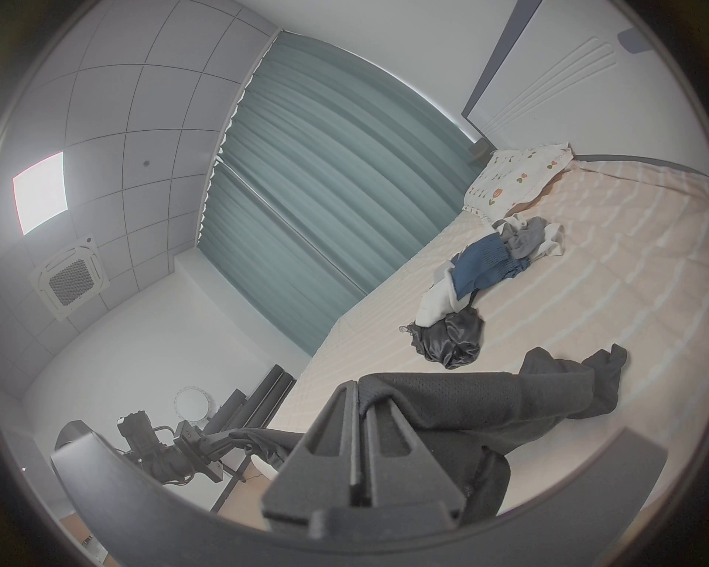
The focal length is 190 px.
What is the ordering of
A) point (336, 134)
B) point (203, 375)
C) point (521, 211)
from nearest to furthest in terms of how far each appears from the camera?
point (521, 211) < point (336, 134) < point (203, 375)

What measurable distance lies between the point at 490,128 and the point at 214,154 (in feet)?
9.290

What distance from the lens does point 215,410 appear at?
1906mm

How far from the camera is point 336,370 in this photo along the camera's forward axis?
3.101 feet

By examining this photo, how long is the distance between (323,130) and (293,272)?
1.575 meters

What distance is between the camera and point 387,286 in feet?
4.565

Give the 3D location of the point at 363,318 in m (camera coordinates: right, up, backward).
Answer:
(0.066, -0.236, -1.271)

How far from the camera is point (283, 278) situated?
2391 mm

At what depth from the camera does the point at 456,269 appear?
18.67 inches

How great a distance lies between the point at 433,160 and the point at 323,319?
2161 millimetres

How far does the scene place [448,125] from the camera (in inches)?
44.69

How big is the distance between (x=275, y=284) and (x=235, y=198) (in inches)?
48.89

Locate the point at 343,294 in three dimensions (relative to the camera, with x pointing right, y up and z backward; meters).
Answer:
(-0.115, -0.128, -2.183)

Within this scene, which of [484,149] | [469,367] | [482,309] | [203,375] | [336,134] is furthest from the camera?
[203,375]

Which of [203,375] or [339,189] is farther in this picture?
[203,375]

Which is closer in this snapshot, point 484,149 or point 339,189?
point 484,149

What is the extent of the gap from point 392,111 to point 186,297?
3585 millimetres

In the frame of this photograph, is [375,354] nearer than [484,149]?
Yes

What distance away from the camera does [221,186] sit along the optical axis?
2.029 metres

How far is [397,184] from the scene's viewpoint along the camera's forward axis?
148.0 centimetres

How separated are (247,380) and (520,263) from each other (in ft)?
10.279

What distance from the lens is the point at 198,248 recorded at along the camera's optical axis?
2.756 m

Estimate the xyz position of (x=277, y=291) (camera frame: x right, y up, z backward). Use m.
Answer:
(-1.059, -0.114, -2.539)
